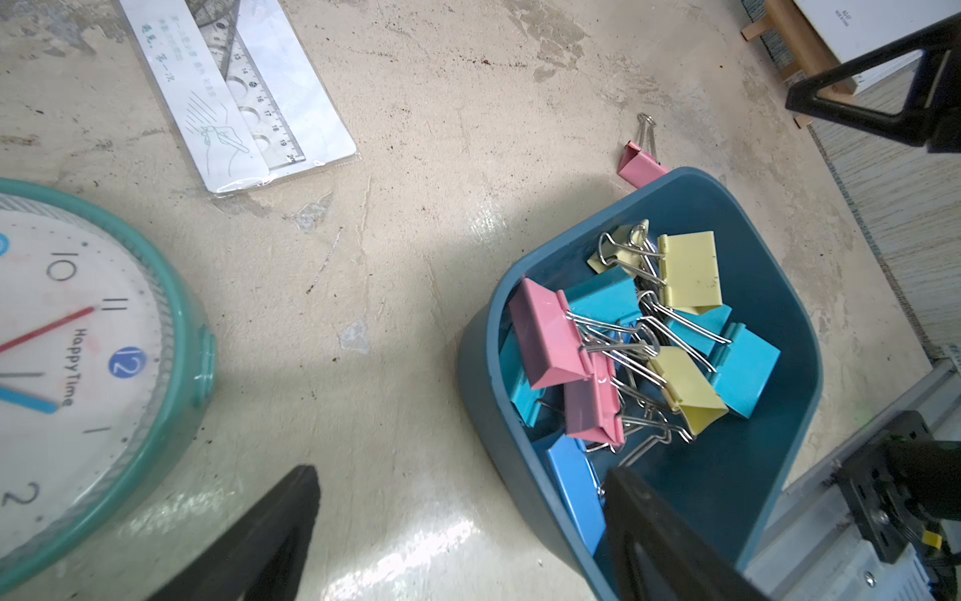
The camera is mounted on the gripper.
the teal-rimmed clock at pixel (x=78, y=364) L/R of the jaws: left
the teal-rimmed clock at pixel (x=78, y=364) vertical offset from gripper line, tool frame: 0.9 inches up
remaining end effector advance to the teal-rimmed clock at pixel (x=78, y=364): 0.9 inches
